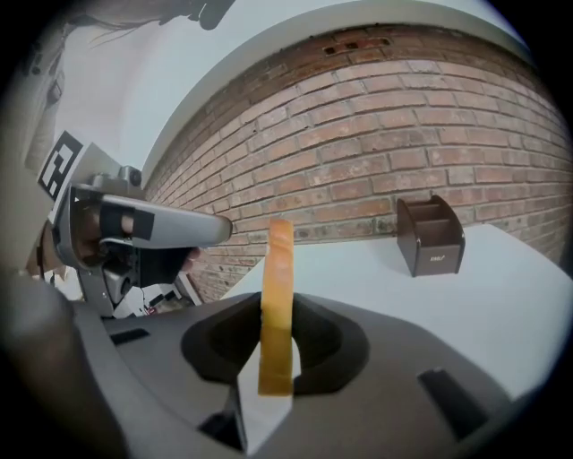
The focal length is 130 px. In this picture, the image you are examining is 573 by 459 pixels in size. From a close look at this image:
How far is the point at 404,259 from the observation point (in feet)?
0.783

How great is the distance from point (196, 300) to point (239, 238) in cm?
104.6

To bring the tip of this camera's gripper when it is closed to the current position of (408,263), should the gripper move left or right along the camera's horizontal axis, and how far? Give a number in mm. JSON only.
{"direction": "right", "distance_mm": 256}

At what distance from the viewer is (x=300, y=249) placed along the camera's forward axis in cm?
44.5

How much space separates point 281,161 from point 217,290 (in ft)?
3.097

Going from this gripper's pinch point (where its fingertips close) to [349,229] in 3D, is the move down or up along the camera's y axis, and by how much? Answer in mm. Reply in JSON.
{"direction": "up", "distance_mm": 48}

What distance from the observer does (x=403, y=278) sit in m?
0.197

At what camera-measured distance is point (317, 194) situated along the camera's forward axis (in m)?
0.400

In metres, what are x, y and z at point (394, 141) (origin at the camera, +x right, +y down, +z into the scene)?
(0.291, -0.231, 0.262)

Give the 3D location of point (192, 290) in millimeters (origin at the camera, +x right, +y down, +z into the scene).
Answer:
(-856, 578, 1065)

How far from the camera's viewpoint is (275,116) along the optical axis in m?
0.365

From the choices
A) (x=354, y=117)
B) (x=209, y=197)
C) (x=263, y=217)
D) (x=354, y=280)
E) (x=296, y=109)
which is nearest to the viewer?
(x=354, y=280)

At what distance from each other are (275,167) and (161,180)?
0.976 meters

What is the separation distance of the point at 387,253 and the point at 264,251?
0.437 meters

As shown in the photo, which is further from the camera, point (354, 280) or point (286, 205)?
point (286, 205)

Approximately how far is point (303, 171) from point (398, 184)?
0.278 metres

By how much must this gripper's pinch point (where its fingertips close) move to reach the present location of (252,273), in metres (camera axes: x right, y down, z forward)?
(-0.084, 0.076, 0.260)

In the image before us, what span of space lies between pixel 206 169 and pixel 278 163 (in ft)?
1.243

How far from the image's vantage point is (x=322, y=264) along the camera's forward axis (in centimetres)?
33.5

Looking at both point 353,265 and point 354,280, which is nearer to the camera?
point 354,280

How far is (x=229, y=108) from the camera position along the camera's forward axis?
0.409 metres

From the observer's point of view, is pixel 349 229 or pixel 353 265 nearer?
pixel 353 265

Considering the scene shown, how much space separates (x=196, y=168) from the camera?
58.0 centimetres

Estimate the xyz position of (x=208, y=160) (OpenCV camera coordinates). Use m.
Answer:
(-0.347, -0.312, 0.533)

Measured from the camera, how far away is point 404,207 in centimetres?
22.7

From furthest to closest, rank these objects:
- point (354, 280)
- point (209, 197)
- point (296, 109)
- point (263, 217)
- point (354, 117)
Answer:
point (209, 197) → point (263, 217) → point (296, 109) → point (354, 117) → point (354, 280)

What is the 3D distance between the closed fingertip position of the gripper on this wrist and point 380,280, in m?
0.227
